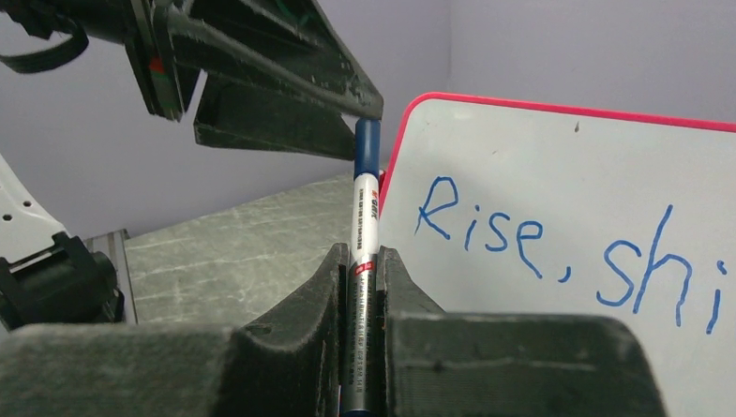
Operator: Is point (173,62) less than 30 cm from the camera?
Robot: Yes.
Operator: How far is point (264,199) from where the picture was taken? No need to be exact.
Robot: About 77 cm.
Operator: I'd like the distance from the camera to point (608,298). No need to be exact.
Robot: About 26 cm.
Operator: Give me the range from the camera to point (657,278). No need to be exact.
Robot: About 25 cm.
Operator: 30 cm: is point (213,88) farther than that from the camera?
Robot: No.
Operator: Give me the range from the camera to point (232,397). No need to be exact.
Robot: About 4 cm.
